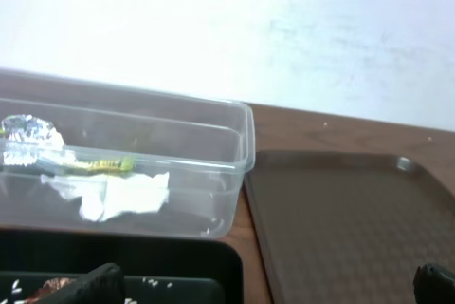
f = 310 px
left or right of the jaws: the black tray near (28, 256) left
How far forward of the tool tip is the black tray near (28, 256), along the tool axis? approx. 115 millimeters
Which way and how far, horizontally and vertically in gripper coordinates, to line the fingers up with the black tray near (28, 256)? left by 191 millimeters, down by 93 millimeters
